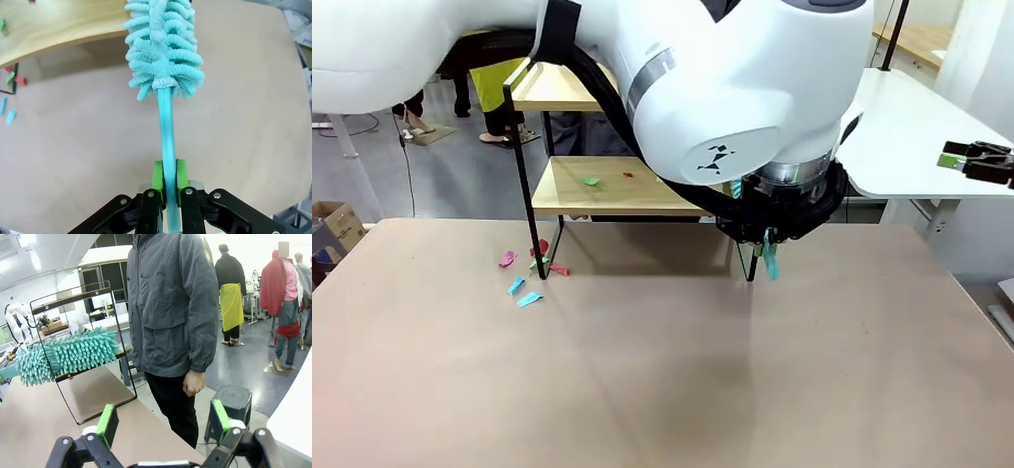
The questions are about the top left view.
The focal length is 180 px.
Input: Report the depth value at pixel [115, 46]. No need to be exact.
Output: approx. 36 cm
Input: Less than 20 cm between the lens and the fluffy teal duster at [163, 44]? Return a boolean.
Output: true
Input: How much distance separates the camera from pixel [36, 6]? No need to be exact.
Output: approx. 20 cm
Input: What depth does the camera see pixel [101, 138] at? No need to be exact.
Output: approx. 35 cm
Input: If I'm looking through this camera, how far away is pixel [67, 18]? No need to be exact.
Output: approx. 20 cm
